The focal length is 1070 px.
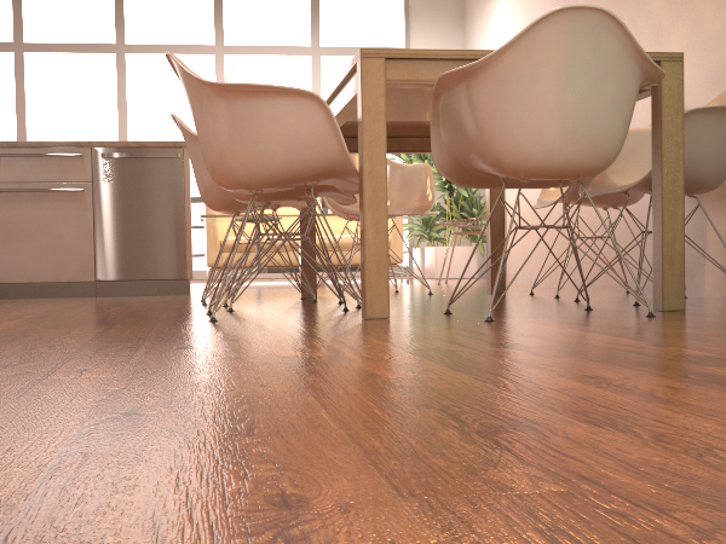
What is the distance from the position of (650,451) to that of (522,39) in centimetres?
218

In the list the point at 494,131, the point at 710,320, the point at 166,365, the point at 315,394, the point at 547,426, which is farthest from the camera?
the point at 494,131

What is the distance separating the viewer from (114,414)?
1245 mm

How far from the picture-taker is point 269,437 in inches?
41.6

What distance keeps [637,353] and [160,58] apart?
32.8ft

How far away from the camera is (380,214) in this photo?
322 cm

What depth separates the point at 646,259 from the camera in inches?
190

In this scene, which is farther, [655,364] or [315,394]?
[655,364]

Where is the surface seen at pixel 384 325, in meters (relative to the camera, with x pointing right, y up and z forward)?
(0.06, -0.15, 2.88)

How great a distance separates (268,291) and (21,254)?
4.87 feet

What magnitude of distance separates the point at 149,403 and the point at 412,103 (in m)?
2.97

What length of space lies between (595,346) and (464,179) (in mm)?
1456

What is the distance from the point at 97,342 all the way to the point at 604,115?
155 centimetres

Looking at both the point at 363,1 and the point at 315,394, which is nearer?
the point at 315,394

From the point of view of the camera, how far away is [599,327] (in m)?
2.66

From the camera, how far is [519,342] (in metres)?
2.21

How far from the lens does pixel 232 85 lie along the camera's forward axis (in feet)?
10.5

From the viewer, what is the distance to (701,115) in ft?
12.6

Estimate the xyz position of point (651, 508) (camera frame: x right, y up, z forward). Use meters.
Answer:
(0.20, -0.16, 0.73)

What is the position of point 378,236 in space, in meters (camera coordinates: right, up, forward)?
(0.05, 0.11, 3.22)

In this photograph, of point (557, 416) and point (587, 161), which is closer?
point (557, 416)

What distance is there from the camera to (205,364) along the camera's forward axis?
1850mm

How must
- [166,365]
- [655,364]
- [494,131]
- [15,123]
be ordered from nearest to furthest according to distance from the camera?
[655,364] < [166,365] < [494,131] < [15,123]
